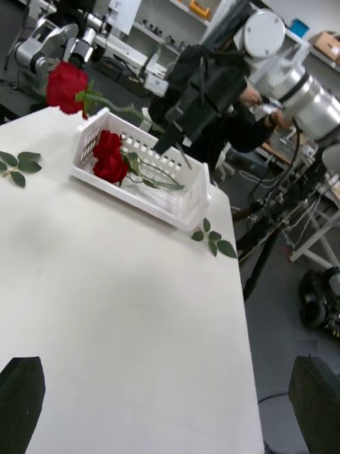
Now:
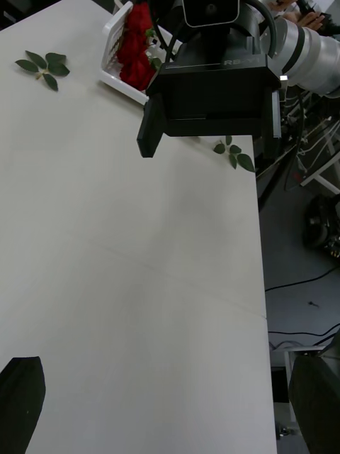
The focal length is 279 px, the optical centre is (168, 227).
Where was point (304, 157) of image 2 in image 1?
[290, 232]
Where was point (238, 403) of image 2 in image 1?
out of view
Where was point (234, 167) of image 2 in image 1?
[215, 255]
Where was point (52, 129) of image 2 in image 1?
[9, 227]
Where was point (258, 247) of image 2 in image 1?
[246, 348]
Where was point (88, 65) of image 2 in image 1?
[63, 161]
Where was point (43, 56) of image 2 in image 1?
[15, 155]
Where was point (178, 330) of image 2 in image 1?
out of view
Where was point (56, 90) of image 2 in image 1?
[23, 186]
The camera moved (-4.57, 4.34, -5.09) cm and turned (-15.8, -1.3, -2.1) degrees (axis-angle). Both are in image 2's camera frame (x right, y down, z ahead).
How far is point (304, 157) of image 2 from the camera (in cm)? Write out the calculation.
Match in image 1: (290, 232)
Lens distortion: small
Without the rotation = (290, 232) rotated by (15.8, 1.3, 2.1) degrees = (303, 158)
Disparity in x = 303 − 304 = -1 px, too small to triangulate
Estimated depth ≈ 322.1 cm
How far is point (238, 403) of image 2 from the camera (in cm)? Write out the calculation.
Match in image 1: out of view, so can't triangulate
Estimated depth ≈ 41.6 cm
